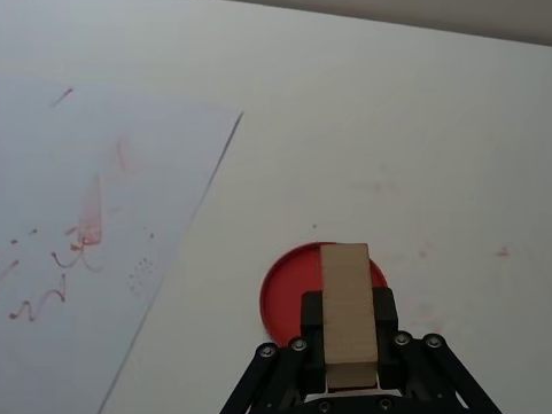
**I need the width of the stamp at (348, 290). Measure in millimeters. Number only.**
17

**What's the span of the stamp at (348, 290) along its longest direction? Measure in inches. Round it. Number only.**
2

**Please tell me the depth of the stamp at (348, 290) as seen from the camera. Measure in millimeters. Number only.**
155

